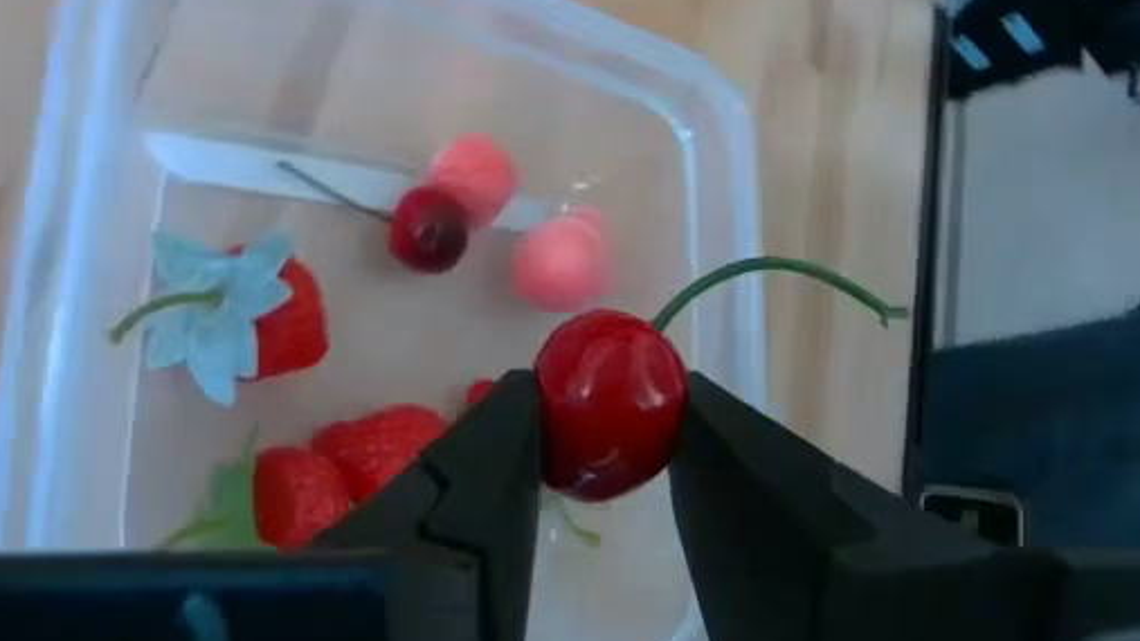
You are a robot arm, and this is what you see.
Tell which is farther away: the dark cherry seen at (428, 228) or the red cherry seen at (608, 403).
The dark cherry

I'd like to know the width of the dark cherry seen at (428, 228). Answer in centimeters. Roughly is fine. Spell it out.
Two centimetres

